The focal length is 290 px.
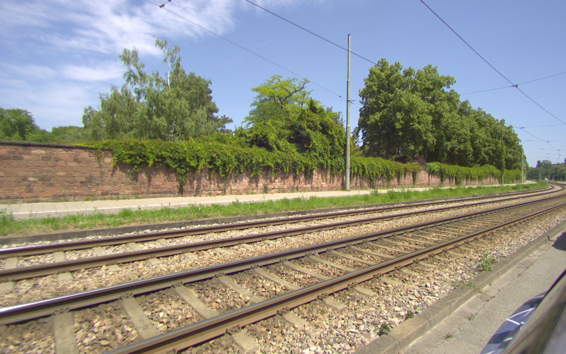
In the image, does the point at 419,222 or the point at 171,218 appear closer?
the point at 171,218

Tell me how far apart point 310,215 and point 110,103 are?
120ft

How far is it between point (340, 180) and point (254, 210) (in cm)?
1379

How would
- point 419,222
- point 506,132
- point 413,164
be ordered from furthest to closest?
point 506,132 → point 413,164 → point 419,222

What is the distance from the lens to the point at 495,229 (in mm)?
8593

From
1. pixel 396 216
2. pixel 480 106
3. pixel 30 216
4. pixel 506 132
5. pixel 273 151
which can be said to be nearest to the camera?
pixel 30 216

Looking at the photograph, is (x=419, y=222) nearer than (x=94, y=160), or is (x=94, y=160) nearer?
(x=419, y=222)

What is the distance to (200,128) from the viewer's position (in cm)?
2934

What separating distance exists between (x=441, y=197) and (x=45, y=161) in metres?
20.7

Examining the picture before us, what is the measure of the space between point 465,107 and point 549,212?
45.9m

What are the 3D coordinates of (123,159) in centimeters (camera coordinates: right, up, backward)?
(-670, 69, -1229)

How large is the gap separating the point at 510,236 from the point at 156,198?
12527 mm

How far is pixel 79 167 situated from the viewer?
11406 mm

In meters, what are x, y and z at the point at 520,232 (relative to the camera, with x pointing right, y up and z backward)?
(6.51, -1.47, -8.17)

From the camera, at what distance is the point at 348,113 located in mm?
22509

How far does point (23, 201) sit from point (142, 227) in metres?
6.41

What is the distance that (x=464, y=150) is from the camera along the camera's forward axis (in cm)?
4971

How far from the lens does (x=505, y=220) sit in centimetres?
1100

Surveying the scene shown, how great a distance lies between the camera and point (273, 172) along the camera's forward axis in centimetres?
1783

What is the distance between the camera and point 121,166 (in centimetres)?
1236

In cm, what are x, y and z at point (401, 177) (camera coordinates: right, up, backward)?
(1192, -8, -2970)

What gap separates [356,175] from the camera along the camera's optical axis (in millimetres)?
24175

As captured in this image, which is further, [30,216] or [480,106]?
[480,106]
